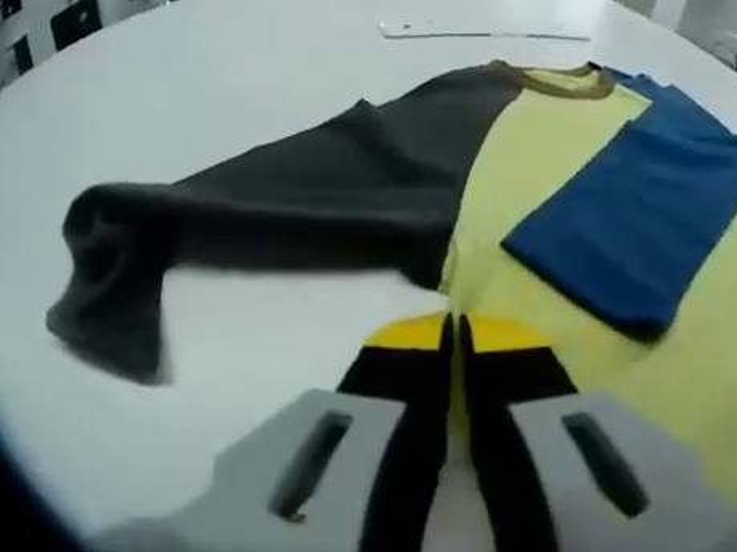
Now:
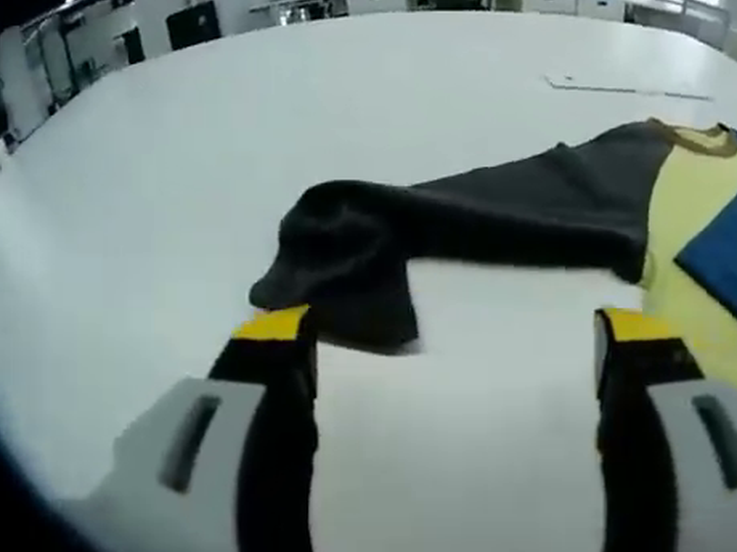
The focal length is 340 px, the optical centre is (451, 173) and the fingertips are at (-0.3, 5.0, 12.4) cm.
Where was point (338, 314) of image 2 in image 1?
[92, 342]
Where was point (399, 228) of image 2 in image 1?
[145, 238]
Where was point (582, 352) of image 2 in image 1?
[326, 378]
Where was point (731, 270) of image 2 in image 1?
[592, 251]
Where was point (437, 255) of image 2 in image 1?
[195, 265]
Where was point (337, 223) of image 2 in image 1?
[92, 237]
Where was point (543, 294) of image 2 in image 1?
[312, 305]
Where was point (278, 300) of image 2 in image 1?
[60, 326]
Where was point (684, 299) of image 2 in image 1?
[519, 301]
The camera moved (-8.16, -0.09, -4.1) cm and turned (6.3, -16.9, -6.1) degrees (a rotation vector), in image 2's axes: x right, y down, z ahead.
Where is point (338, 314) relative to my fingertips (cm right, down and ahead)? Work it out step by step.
Match in image 1: (92, 342)
Lens distortion: too large to triangulate
Depth: about 15.6 cm
Right of the camera: about -5.8 cm
Down from the camera: about 7.2 cm
From the fingertips = (right, down, depth) - fingertips = (-5.8, 7.2, 15.6) - (-0.3, 5.0, 12.4) = (-5.5, 2.2, 3.2) cm
If I closed now, would that point be between the fingertips? no
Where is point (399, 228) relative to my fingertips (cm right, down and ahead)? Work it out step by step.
Match in image 1: (145, 238)
Lens distortion: too large to triangulate
Depth: about 18.6 cm
Right of the camera = (x - centre x) * depth / focal length = (399 - 451) * 18.6 / 340 = -2.8 cm
Down from the camera = (y - centre y) * depth / focal length = (228 - 173) * 18.6 / 340 = 3.0 cm
From the fingertips = (right, down, depth) - fingertips = (-2.8, 3.0, 18.6) - (-0.3, 5.0, 12.4) = (-2.5, -2.0, 6.2) cm
If I closed now, would that point be between the fingertips? no
